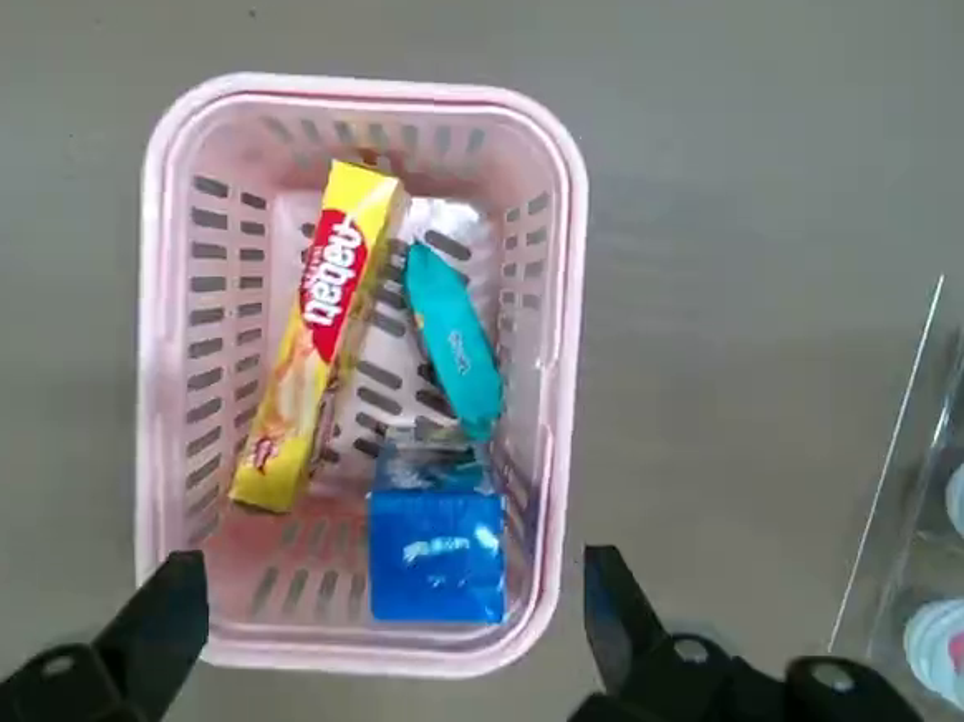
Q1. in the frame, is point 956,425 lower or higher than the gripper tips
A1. higher

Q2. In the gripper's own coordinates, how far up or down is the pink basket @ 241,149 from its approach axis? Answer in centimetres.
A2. up by 12.7

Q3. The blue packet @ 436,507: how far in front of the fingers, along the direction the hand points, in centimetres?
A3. 11.5

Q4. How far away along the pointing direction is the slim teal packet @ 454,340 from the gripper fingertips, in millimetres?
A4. 249

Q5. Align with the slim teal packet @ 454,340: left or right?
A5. right

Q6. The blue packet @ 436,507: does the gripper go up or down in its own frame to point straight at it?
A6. down

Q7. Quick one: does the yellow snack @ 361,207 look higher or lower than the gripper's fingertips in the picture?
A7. higher

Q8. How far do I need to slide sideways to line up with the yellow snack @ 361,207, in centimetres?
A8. left by 3.2

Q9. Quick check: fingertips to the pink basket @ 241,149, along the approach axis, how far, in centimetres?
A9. 20.1

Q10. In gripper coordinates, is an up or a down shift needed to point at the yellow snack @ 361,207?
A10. up

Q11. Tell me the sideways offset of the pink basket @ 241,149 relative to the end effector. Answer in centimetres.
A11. left by 9.6

